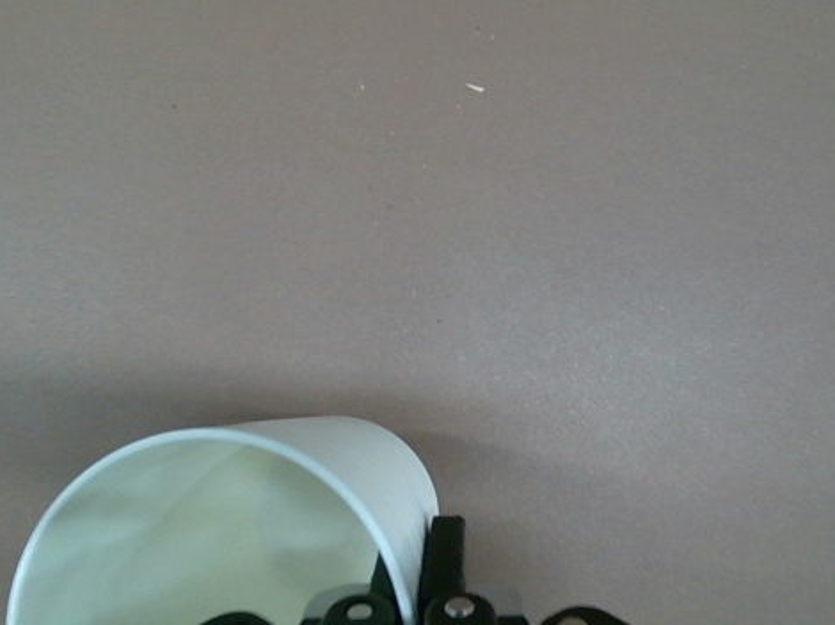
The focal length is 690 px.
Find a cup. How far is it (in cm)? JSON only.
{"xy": [199, 524], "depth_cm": 19.3}
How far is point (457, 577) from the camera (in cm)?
13.2
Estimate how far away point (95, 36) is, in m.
0.24
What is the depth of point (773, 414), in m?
0.23
